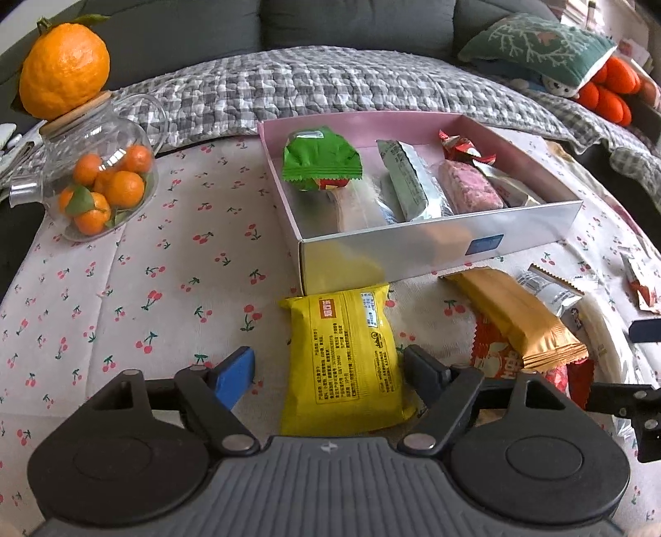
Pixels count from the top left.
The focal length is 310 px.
[request] which one closer to camera, the point at (435, 77) or the point at (203, 54)?
[reply] point at (435, 77)
[request] Of the point at (537, 386) and the point at (147, 179), which is a longer way from the camera?
[reply] point at (147, 179)
[request] I want to know how far the point at (120, 312) is from the camera. In millimeters, please. Leave out the unit.
[reply] 177
